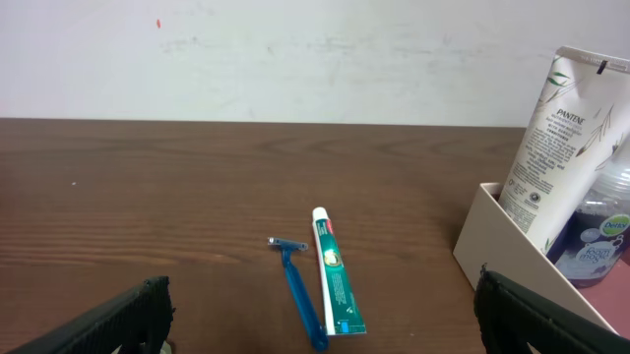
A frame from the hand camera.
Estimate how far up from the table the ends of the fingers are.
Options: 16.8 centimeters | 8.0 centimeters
16.8 centimeters
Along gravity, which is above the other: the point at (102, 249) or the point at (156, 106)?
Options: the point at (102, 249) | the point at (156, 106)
the point at (156, 106)
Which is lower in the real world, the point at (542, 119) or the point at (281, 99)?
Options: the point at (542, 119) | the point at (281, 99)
the point at (281, 99)
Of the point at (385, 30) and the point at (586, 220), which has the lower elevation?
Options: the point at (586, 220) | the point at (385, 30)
the point at (586, 220)
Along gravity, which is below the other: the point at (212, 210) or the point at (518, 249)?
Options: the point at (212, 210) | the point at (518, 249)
the point at (212, 210)
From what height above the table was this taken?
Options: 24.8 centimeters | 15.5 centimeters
24.8 centimeters
